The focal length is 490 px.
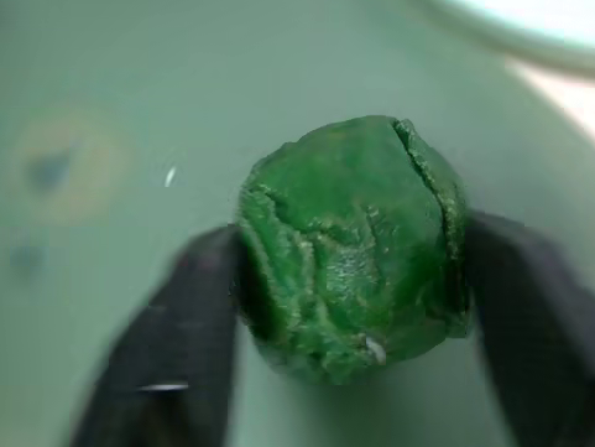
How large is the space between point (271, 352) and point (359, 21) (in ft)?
0.494

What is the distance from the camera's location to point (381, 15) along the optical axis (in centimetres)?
19.6

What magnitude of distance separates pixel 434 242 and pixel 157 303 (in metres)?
0.049

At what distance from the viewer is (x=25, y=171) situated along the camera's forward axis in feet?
0.540

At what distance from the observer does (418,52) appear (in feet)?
0.611

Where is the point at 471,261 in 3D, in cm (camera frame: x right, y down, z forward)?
(3.3, 0.7, 9.1)

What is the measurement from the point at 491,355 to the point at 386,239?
0.087ft

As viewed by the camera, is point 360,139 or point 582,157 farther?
point 582,157

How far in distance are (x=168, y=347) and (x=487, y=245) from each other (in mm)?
56

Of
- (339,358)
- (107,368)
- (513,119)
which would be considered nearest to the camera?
(107,368)

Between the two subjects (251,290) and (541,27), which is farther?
(541,27)

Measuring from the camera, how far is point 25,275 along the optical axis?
0.476 feet

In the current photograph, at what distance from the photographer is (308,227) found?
87 millimetres

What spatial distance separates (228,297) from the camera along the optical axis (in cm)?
7.9

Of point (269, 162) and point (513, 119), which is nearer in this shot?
point (269, 162)

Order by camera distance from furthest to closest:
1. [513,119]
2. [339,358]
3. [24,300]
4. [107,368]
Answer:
[513,119]
[24,300]
[339,358]
[107,368]

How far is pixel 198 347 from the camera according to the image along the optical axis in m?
0.067

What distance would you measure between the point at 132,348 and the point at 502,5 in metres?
0.200

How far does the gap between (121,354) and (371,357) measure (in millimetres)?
43

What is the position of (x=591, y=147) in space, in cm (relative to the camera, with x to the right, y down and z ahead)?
(10.1, -2.6, 16.4)

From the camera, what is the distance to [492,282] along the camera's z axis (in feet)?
0.273

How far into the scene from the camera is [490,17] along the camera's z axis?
0.192 meters

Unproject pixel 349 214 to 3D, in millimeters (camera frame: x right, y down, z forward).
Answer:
(9, -2, 86)
